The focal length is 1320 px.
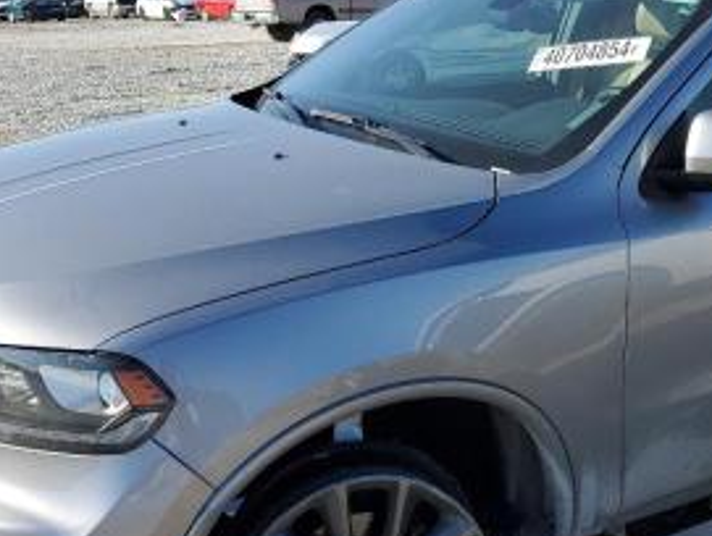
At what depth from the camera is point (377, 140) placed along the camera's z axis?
3.58m

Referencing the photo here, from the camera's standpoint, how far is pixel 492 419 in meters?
3.20

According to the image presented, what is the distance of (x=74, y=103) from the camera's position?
18080mm

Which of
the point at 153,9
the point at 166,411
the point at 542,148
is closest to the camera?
the point at 166,411

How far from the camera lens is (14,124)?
50.9ft

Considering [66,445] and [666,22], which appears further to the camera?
[666,22]

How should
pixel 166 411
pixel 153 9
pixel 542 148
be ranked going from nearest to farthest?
pixel 166 411
pixel 542 148
pixel 153 9

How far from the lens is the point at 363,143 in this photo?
3.57 metres

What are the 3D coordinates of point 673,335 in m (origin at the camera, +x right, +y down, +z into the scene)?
(0.79, 0.17, 3.21)

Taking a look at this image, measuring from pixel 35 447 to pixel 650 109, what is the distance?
5.39ft

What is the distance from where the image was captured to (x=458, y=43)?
3.99 metres

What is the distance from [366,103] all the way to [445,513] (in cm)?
133

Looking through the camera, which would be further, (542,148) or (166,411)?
(542,148)

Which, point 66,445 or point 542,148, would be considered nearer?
point 66,445

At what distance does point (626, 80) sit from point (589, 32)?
33 cm

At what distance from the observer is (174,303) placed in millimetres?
2724

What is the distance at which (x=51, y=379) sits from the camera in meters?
2.69

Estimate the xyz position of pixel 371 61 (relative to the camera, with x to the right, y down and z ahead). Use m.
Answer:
(0.05, -0.64, 4.16)

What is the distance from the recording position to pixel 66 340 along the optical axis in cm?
267

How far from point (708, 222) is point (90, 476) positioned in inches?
62.7

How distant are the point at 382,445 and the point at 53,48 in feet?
117

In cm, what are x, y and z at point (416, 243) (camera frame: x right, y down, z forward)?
(13, -6, 293)

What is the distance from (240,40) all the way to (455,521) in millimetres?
34112
